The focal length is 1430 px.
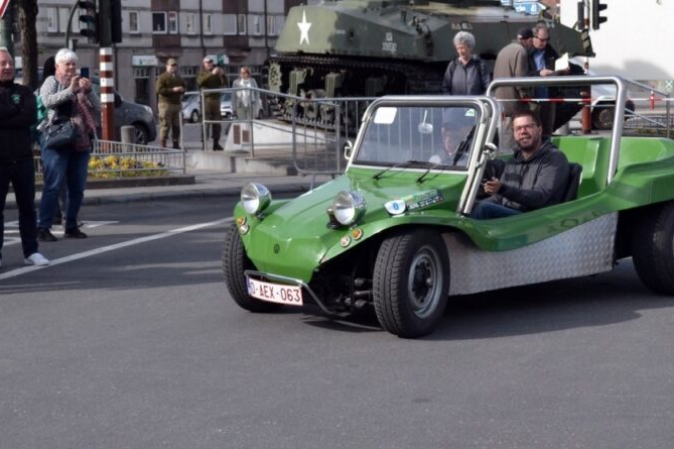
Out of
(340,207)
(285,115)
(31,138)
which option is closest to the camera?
(340,207)

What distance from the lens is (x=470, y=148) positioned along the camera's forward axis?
9.00m

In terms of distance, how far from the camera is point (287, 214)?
881cm

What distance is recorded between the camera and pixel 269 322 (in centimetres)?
894

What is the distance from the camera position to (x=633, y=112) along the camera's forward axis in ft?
39.9

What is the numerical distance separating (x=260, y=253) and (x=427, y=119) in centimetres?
153

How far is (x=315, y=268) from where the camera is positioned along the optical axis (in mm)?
8217

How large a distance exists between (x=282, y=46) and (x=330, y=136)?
33.9ft

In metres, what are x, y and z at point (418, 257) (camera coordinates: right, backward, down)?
(0.47, -8.14, 0.19)

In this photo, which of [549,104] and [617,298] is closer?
[617,298]

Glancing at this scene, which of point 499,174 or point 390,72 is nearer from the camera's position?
point 499,174

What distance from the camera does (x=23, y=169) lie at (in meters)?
12.0

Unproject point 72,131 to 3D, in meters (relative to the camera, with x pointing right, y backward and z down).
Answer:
(-2.46, -13.31, -0.86)

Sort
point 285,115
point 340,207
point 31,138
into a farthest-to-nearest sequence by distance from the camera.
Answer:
point 285,115 → point 31,138 → point 340,207

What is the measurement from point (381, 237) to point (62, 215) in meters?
7.68

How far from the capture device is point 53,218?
47.0 ft

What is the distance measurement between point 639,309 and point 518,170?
3.88ft

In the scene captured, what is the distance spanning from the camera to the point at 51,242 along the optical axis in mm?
13684

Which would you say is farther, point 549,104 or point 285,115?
point 285,115

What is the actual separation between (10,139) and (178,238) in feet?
8.05

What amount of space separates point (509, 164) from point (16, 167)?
4593 millimetres

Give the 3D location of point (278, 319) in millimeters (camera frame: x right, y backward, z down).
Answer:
(-368, -9037, 598)

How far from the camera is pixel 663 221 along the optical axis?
30.4 feet
